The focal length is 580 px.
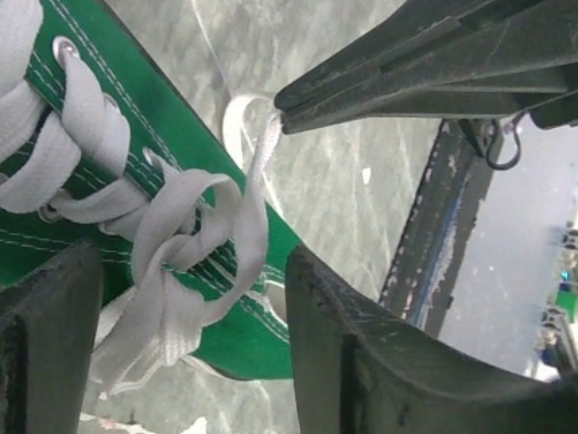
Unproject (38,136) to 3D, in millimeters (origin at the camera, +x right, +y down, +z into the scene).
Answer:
(-56, -18, 124)

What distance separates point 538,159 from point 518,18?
0.586 m

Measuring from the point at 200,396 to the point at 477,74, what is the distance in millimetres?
185

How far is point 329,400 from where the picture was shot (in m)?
0.095

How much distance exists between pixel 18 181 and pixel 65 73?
0.029m

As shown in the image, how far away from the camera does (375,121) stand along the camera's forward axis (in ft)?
1.153

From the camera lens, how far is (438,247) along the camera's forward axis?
46.1 centimetres

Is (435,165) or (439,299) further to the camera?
(439,299)

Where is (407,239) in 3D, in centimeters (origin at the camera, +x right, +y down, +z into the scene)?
(8.1, 1.5, 41.9)

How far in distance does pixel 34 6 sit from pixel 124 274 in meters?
0.069

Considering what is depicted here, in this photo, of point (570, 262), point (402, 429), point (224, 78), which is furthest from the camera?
point (570, 262)

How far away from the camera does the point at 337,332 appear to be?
0.091 m

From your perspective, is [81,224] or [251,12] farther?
[251,12]

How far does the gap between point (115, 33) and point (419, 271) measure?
33.4 centimetres

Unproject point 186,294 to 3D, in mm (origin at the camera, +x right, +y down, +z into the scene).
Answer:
(-26, 19, 146)

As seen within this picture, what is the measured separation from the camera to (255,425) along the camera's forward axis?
303mm

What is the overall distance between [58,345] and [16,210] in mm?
33

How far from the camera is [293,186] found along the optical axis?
0.293 m

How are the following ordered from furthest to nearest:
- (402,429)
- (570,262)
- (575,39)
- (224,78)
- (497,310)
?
(570,262)
(497,310)
(224,78)
(575,39)
(402,429)

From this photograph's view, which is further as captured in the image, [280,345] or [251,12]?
[251,12]

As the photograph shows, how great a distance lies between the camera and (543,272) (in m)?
0.795

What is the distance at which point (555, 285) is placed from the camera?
87.3 centimetres

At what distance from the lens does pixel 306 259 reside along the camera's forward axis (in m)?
0.132
